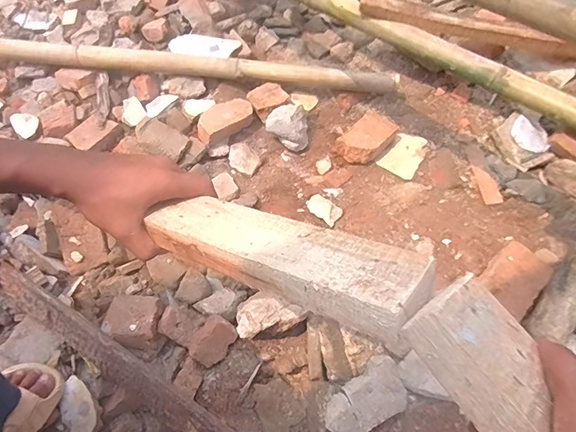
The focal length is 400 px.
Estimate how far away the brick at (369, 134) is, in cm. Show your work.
Edge pixels: (343, 160), (390, 119)
Physical size ≈ 14.3 cm
Size in the image = √((390 - 343)² + (160 - 119)²) = 62 px
Distance from the camera = focal length · physical size / size in the image = 400 · 14.3 / 62 = 92.3 cm
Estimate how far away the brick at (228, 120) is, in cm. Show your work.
Edge pixels: (198, 138), (250, 103)
Physical size ≈ 14.7 cm
Size in the image = √((250 - 198)² + (138 - 103)²) = 63 px
Distance from the camera = focal length · physical size / size in the image = 400 · 14.7 / 63 = 93.3 cm
